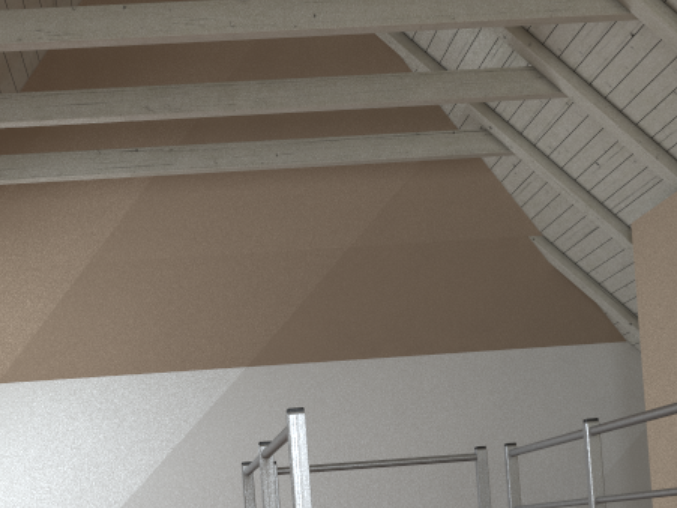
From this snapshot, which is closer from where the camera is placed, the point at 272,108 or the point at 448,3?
the point at 448,3

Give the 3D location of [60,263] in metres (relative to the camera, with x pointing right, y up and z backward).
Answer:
(-1.06, -0.03, -5.08)

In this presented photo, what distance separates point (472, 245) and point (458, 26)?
1.78 metres

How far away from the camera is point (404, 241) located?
5.27 meters

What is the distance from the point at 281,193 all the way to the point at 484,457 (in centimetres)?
151

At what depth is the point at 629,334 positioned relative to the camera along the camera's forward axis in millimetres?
5528

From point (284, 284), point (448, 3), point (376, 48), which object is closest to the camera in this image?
point (448, 3)

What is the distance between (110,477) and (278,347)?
857 mm

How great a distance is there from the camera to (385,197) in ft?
17.0

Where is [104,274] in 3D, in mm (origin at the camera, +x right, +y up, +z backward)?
(-899, -75, -5128)

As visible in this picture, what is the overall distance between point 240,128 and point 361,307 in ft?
2.87

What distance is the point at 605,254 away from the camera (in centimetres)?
508

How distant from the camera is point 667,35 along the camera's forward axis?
11.9 feet

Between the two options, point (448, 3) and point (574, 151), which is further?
point (574, 151)

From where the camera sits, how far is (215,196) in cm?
507

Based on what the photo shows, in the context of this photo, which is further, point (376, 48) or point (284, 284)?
point (284, 284)

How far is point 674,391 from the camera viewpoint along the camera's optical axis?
4.19 meters

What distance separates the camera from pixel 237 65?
4.89m

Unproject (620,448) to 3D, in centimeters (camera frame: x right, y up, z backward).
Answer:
(117, -80, -551)

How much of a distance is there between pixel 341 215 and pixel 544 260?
849 millimetres

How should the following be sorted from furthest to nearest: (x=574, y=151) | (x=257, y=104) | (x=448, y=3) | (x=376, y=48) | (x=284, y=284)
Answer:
(x=284, y=284) → (x=376, y=48) → (x=574, y=151) → (x=257, y=104) → (x=448, y=3)

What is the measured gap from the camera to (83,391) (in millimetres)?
5284

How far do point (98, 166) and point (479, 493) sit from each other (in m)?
1.74
